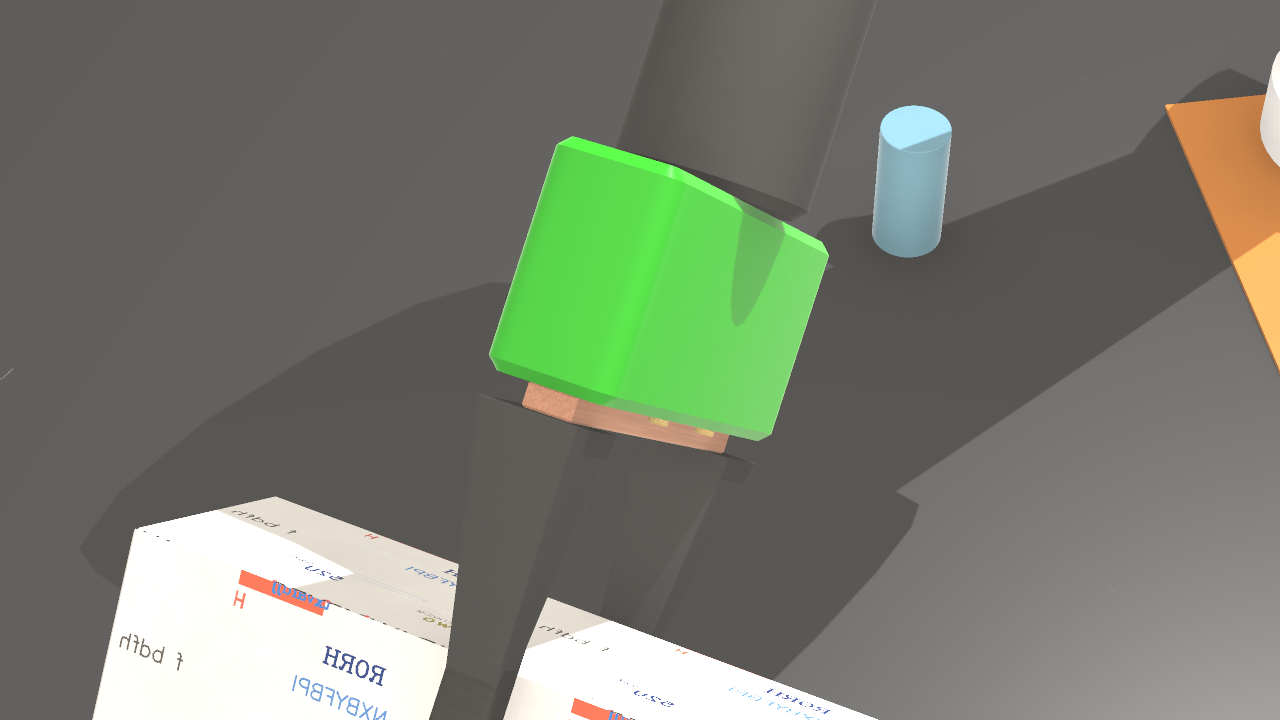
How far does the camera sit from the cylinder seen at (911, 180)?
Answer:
around 92.1 cm
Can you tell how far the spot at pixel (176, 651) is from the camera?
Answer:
around 61.1 cm
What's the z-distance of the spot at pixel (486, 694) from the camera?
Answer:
around 56.6 cm
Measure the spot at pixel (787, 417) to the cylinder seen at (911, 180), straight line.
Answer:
around 10.0 cm
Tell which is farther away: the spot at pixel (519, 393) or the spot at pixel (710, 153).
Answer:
the spot at pixel (519, 393)
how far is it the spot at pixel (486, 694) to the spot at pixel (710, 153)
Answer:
around 13.4 cm
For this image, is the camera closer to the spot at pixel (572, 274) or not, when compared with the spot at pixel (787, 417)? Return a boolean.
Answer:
true
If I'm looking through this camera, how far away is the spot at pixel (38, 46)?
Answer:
around 104.0 cm
